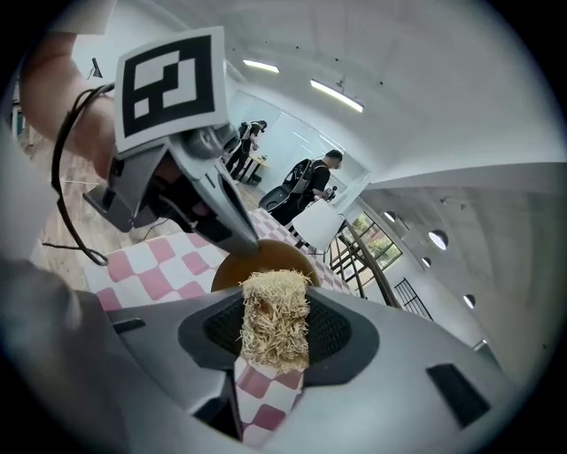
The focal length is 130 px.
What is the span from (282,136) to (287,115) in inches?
25.82

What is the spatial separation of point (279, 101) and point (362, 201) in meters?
4.578

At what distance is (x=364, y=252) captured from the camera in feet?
4.417

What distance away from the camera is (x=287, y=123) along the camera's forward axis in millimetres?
3238

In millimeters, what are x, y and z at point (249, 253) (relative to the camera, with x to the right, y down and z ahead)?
(-32, 31, 132)

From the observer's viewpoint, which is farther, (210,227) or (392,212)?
(392,212)

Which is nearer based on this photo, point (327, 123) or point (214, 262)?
point (214, 262)

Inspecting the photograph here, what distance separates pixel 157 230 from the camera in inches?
40.71

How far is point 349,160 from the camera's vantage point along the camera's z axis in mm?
3086

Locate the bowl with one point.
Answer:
[266,260]

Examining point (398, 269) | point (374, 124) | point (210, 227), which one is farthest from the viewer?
point (398, 269)

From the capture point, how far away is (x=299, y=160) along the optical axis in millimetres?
3419

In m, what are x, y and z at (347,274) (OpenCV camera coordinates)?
(2.704, 2.106, 4.883)

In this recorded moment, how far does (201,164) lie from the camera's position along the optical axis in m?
0.075

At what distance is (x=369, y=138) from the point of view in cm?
256.8

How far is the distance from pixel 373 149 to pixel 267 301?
12.629 feet

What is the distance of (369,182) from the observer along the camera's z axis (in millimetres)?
2946

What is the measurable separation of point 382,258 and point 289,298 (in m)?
7.161
